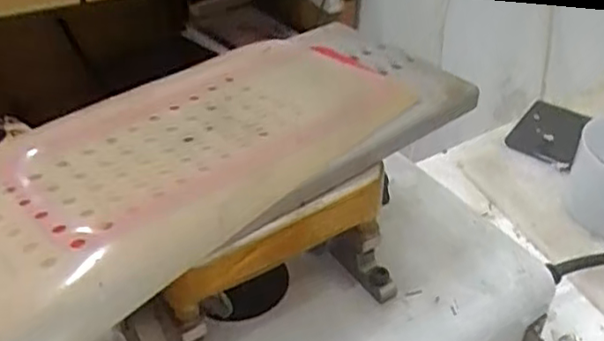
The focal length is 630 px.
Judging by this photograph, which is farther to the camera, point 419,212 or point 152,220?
point 419,212

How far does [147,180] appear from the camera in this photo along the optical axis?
17.8 cm

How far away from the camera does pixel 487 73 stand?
0.883m

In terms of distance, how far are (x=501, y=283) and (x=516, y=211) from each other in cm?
16.4

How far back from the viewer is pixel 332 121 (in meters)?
0.201

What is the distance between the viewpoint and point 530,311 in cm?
23.9

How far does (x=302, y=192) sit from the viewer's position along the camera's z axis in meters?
0.173

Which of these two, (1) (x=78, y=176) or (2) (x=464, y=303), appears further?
(2) (x=464, y=303)

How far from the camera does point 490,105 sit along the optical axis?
0.923 metres

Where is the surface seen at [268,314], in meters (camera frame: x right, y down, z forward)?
(-0.012, 0.051, 0.222)

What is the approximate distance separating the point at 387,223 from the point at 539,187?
196mm

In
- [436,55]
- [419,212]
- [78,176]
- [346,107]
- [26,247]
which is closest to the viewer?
[26,247]

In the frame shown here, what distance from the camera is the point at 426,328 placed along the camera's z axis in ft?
0.722

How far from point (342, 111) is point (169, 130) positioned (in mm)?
56

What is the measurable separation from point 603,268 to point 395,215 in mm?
157

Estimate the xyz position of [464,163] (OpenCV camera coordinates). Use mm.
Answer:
(112, -5, 431)

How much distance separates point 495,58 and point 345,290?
72.1cm

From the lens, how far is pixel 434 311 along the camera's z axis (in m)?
0.225

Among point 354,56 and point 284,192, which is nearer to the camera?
point 284,192

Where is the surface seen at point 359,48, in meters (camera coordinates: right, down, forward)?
(0.021, -0.046, 0.236)

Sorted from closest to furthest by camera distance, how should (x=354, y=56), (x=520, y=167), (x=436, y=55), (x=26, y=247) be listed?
(x=26, y=247) → (x=354, y=56) → (x=520, y=167) → (x=436, y=55)

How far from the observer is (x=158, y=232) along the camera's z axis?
16.1 centimetres

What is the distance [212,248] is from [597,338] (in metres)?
0.243
